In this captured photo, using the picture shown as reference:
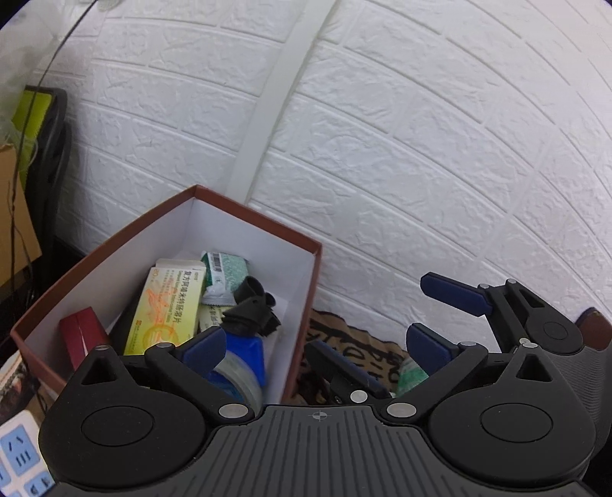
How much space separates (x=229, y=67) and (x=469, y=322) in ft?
1.670

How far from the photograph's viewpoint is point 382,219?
1.158 ft

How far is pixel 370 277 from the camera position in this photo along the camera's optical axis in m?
0.394

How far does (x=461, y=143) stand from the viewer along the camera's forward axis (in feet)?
0.961

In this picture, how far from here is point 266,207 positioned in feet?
1.198

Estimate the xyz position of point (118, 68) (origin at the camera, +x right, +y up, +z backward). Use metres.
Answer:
(-0.302, 0.290, -0.279)

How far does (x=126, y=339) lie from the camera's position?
0.222 m

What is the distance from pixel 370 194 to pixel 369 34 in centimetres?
19.9

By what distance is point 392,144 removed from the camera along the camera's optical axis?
0.308 m

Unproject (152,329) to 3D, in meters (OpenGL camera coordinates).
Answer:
(-0.153, -0.066, -0.227)

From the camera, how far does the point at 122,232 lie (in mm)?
209

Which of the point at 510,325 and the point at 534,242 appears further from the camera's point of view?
the point at 534,242

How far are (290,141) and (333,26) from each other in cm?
15.5

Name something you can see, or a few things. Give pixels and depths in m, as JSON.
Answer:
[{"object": "red carton", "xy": [82, 337], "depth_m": 0.147}, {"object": "green packet", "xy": [226, 267], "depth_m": 0.327}, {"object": "black clip", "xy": [254, 310], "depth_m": 0.258}, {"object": "patterned mat", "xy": [344, 344], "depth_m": 0.384}, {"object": "wall", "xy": [420, 133], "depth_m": 0.297}, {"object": "yellow carton", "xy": [168, 306], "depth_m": 0.250}]

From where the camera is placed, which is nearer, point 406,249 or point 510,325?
point 510,325

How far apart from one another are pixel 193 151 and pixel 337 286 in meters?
0.278

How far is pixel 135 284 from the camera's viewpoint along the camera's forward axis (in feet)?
0.869

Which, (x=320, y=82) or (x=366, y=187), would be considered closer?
(x=320, y=82)
